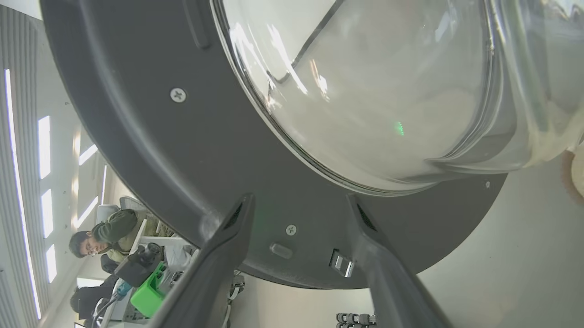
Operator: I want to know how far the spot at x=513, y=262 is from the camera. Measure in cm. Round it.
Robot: 40 cm from the camera.
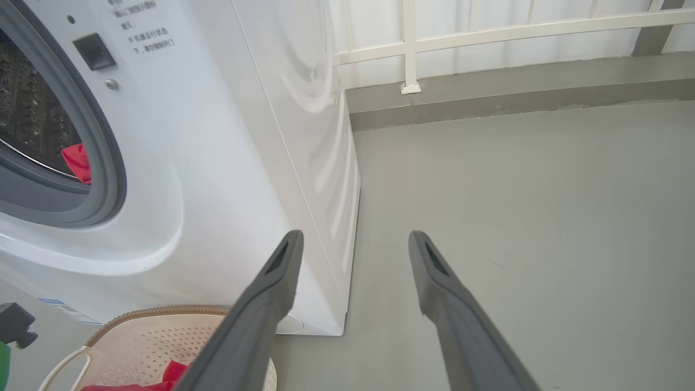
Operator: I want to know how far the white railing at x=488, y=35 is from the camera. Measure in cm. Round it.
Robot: 80 cm from the camera.
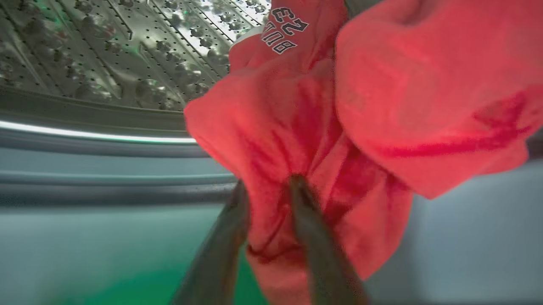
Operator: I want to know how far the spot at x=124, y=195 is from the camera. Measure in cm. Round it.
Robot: 11 cm from the camera.
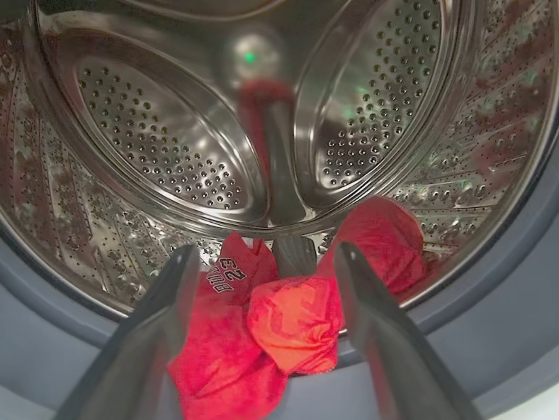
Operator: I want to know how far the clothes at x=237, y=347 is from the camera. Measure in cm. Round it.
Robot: 23 cm from the camera.
